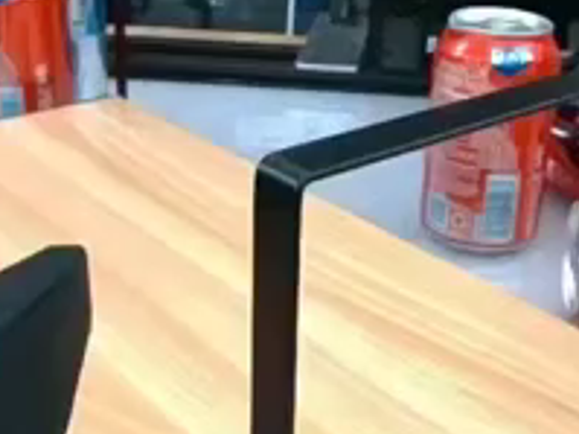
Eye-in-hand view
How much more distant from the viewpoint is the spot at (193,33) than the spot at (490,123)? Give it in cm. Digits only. 66.7
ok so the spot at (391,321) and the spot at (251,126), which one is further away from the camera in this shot spot at (251,126)
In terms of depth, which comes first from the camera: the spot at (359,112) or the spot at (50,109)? spot at (50,109)
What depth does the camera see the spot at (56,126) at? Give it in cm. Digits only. 54.8
